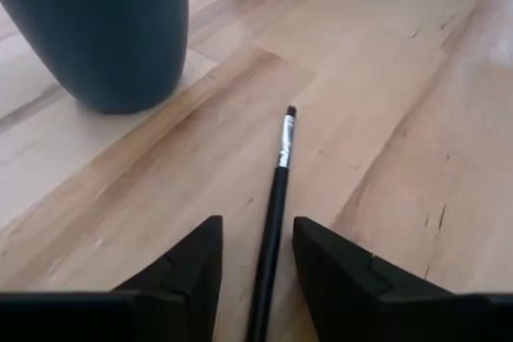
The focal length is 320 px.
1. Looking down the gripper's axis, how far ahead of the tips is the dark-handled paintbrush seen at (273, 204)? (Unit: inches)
Close to 0.4 in.
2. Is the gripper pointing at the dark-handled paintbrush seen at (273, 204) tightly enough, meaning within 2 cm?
Yes
